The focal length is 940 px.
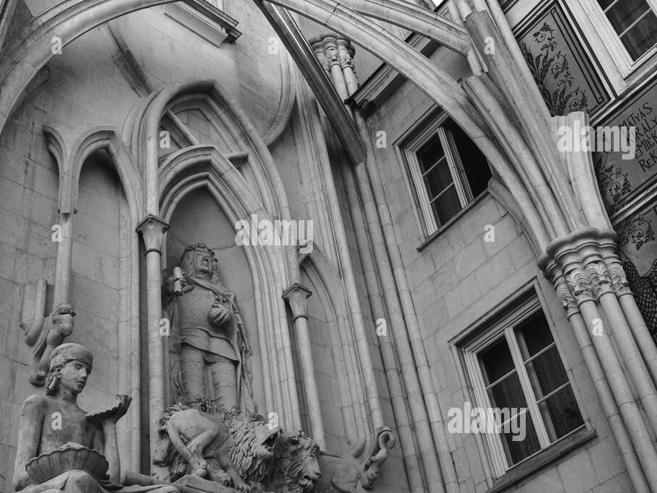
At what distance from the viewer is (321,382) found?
10544 mm

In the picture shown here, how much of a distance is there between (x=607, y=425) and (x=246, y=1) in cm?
908

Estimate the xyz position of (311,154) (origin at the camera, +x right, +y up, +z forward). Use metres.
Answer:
(-0.23, 1.28, 13.07)

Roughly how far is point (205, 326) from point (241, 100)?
4.41m

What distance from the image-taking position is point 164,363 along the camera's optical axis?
892cm

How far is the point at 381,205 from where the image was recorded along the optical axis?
13.1 meters

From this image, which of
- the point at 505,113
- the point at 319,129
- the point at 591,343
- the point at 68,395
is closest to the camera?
the point at 68,395

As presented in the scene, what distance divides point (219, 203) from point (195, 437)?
4.42 meters

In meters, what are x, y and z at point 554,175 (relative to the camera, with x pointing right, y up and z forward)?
(2.47, 0.77, 10.49)

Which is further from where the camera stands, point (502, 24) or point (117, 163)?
point (502, 24)

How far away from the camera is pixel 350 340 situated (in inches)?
438

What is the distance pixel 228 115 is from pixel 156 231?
9.61 ft

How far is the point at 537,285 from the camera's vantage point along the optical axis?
10.6 meters

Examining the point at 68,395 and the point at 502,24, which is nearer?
the point at 68,395

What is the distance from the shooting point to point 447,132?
42.8 ft

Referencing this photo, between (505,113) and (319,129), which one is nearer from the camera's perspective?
(505,113)

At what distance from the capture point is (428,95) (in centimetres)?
1196

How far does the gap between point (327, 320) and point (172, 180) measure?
2.49 meters

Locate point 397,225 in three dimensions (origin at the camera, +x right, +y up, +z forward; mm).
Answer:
(938, 283, 12898)

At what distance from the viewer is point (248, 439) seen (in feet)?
26.0

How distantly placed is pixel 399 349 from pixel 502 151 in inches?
104

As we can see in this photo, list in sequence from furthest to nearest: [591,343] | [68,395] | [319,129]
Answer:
[319,129] > [591,343] > [68,395]

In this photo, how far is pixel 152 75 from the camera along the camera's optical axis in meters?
12.0
